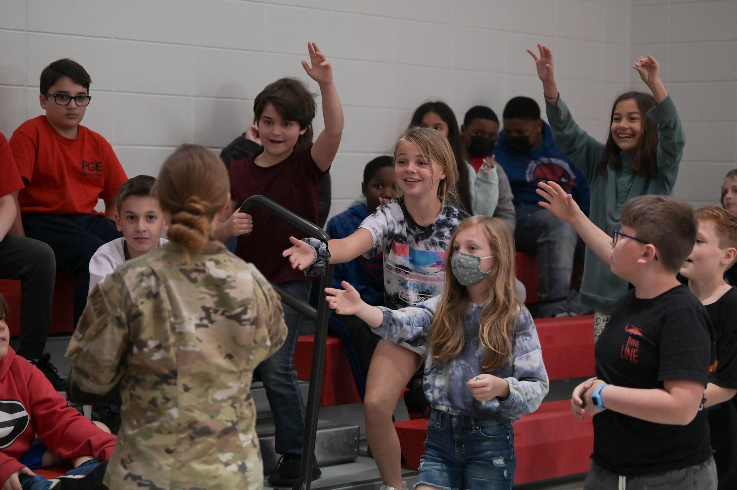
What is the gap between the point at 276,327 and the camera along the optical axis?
346 centimetres

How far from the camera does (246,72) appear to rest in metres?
8.58

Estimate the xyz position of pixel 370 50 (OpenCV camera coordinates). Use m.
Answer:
(0.01, -1.15, 9.45)

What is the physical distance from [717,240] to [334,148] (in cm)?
163

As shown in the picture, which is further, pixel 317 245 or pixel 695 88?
pixel 695 88

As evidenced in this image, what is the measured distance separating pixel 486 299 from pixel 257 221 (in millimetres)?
1687

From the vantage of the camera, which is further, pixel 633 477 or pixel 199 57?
pixel 199 57

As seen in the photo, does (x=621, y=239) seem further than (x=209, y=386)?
Yes

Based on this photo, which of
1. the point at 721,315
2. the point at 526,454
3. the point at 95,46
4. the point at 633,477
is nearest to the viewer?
the point at 633,477

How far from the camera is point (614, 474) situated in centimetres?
403

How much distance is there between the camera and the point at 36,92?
7430 mm

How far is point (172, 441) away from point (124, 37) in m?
4.98

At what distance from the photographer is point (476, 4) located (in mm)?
10320

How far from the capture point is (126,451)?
315cm

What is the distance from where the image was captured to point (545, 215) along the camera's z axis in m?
9.33

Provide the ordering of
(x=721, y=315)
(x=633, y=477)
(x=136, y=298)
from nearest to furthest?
(x=136, y=298) < (x=633, y=477) < (x=721, y=315)

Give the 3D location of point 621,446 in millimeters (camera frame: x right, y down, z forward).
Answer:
(626, 499, 3973)

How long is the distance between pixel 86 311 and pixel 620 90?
8850 millimetres

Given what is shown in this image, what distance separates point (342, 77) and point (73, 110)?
8.19 feet

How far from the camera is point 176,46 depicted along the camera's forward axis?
8.12m

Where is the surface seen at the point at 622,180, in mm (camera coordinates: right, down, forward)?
(1032, -261, 6527)

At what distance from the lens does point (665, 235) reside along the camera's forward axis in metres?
3.92

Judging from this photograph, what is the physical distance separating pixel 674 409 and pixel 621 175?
2.99m
